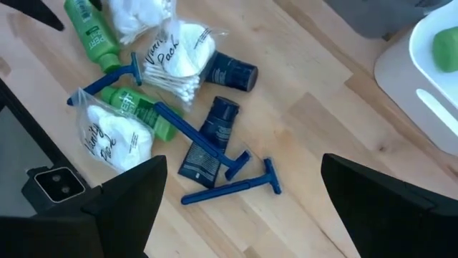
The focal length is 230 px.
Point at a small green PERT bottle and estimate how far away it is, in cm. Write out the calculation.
Pixel: (94, 32)
Opposite edges: (80, 39), (108, 26)
Span in the image = √((108 - 80)² + (39 - 26)²) = 31 px
Real span ≈ 3.5 cm
Distance = focal length × real span / span in the image = 230 × 3.5 / 31 = 26.0 cm
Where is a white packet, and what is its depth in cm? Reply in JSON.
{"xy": [117, 137], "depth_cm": 24.7}
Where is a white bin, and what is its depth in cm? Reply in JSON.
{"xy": [420, 87], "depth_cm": 16.9}
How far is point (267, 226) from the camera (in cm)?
25.8
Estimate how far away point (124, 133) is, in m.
0.244
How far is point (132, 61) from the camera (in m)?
0.270
